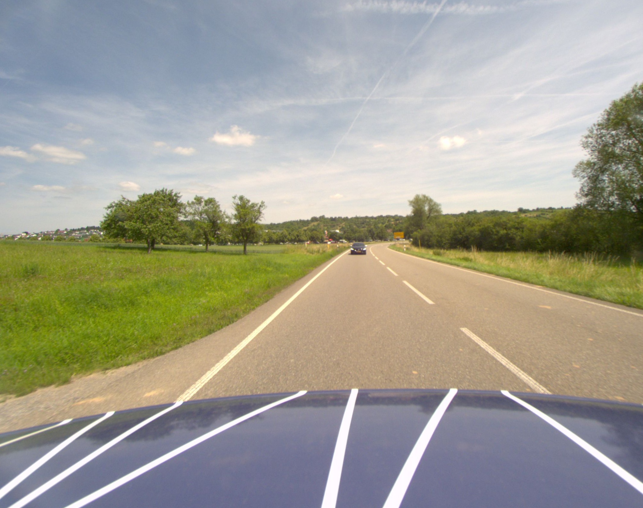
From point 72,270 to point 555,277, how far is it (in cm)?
1852

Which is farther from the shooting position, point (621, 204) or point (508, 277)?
point (621, 204)

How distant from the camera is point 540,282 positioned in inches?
367

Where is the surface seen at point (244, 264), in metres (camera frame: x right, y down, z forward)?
(-4.08, 0.57, 16.70)

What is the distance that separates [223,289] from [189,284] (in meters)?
1.06

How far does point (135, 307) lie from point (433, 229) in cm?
6677

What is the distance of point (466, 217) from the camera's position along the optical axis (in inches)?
2106

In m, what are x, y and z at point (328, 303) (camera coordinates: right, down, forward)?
(0.25, 1.34, 8.06)

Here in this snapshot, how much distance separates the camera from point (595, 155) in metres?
24.1

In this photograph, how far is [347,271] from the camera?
53.0 ft

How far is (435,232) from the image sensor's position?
66051mm

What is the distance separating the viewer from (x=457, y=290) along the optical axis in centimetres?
919

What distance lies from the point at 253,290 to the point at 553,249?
4063cm

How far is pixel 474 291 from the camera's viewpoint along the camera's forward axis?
28.7 feet

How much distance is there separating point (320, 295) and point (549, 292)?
7.00 metres

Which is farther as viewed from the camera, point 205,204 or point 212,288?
point 205,204

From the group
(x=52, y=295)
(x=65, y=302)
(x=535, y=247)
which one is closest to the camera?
(x=65, y=302)

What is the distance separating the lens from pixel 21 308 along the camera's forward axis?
6.36 meters

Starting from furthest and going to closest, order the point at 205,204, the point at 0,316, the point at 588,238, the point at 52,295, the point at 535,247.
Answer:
the point at 535,247 > the point at 205,204 > the point at 588,238 > the point at 52,295 > the point at 0,316

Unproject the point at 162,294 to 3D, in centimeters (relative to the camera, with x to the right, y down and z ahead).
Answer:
(-428, 109, 865)

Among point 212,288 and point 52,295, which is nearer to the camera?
point 52,295

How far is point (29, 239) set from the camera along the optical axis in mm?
34101

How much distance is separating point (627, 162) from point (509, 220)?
22.0m
